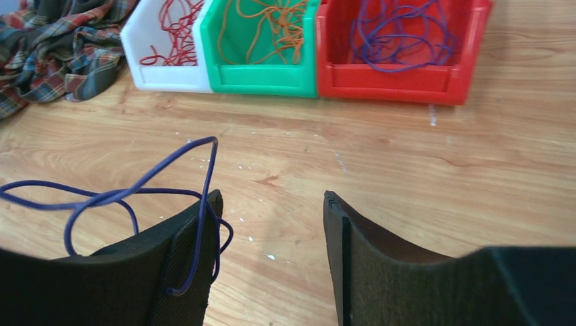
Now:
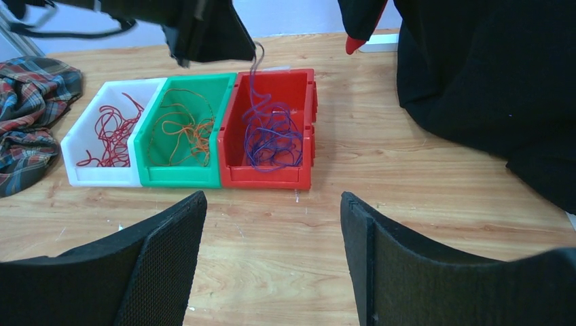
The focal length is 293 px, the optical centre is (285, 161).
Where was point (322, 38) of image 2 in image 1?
out of view
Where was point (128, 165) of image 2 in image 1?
[196, 64]
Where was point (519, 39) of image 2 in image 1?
out of view
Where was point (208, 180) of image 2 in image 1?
[298, 86]
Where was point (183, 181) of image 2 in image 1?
[265, 86]
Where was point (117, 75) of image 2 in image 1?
out of view
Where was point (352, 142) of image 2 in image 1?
[545, 29]
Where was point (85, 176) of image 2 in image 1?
[150, 77]
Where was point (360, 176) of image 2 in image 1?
[558, 89]
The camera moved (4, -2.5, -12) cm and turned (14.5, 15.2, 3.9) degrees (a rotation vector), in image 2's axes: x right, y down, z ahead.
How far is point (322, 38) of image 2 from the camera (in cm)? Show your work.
Same point in image 1: out of view, so can't triangulate
Depth ≈ 62.4 cm
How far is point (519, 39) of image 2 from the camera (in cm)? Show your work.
Same point in image 1: out of view, so can't triangulate
Depth ≈ 23.8 cm
